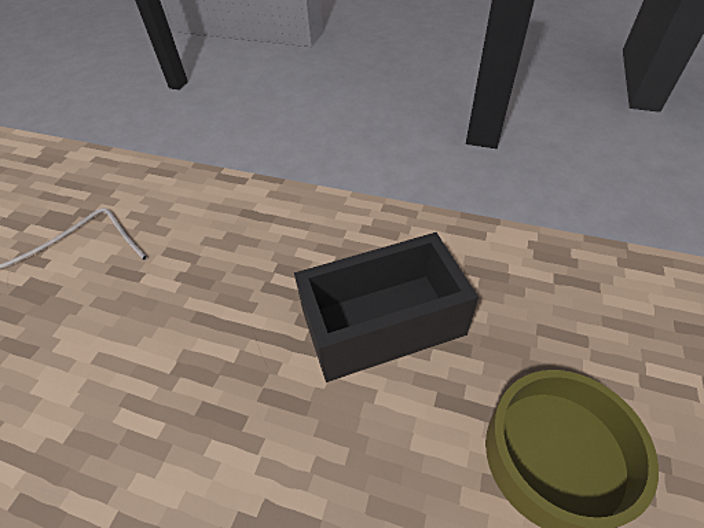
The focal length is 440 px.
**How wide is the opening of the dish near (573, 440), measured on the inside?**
7.2 cm

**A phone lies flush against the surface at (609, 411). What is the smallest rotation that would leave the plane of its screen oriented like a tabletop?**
90 deg

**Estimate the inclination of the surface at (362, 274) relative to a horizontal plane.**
90 deg

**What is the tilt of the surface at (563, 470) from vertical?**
90 deg

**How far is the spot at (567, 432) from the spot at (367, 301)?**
14.8 cm

